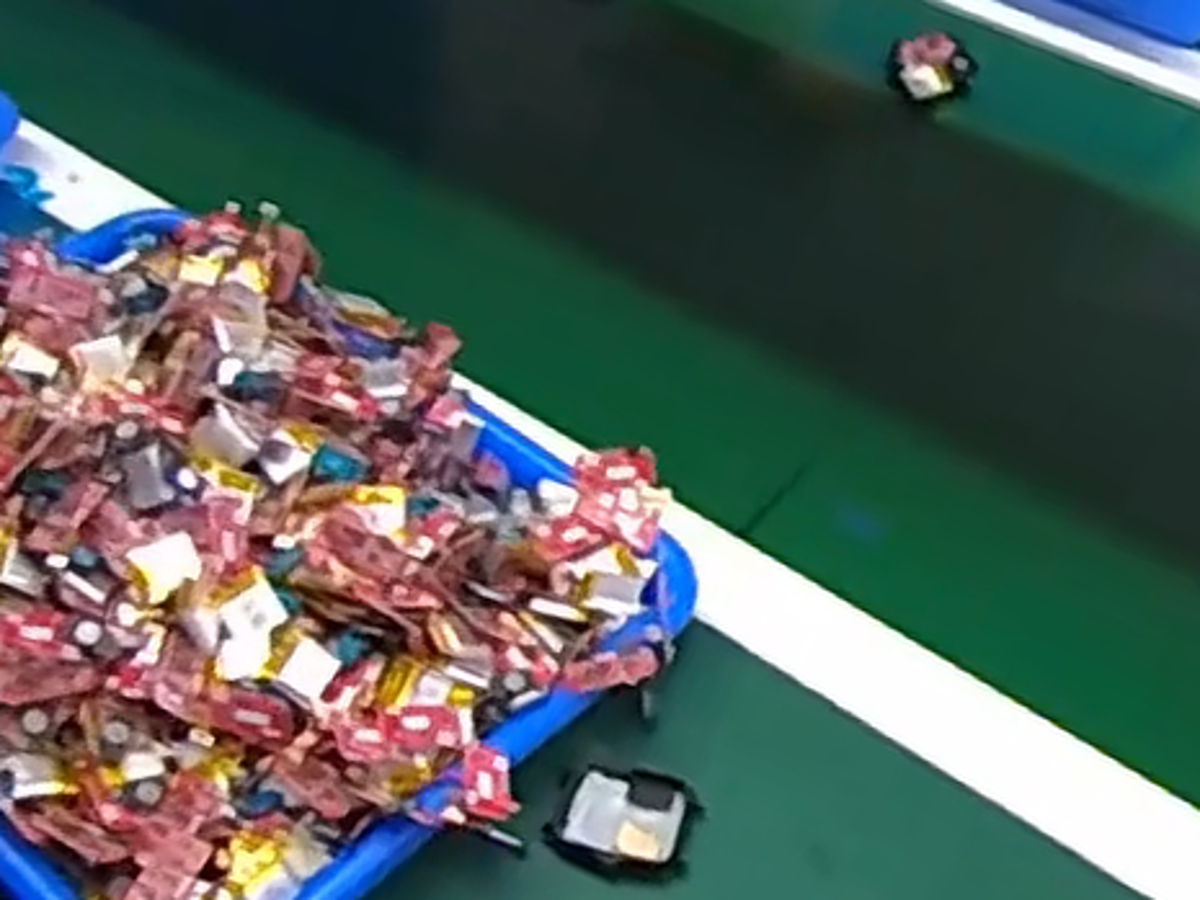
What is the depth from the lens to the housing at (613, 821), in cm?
55.9
